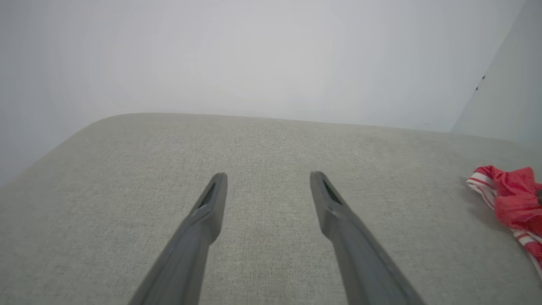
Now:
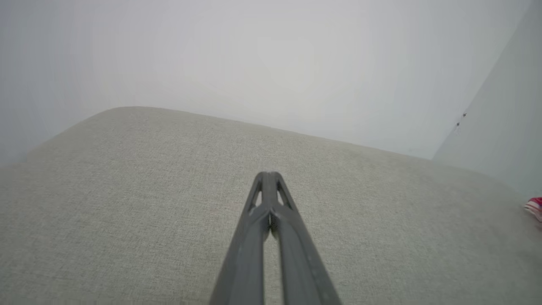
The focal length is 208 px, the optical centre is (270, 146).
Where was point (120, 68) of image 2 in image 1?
[103, 75]
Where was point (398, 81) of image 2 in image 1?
[408, 49]
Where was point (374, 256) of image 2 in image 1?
[412, 267]
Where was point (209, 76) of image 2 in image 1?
[198, 70]
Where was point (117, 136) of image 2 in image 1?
[100, 153]
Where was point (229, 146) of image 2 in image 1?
[226, 148]
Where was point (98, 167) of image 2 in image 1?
[79, 194]
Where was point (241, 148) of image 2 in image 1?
[240, 148]
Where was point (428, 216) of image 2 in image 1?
[466, 204]
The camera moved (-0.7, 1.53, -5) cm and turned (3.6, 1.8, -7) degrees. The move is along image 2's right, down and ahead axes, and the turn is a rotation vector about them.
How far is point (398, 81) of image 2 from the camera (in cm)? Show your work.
Match in image 1: (408, 49)
Lens distortion: small
With the camera's turn undone = (408, 49) rotated by (-3.6, -1.8, 7) degrees = (405, 82)
Parallax in x = 405 - 398 = 7 px, too small to triangulate
Depth by eye ~ 64.6 cm
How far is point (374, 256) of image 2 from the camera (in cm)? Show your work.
Match in image 1: (412, 267)
Lens distortion: too large to triangulate
Depth by eye ~ 24.1 cm
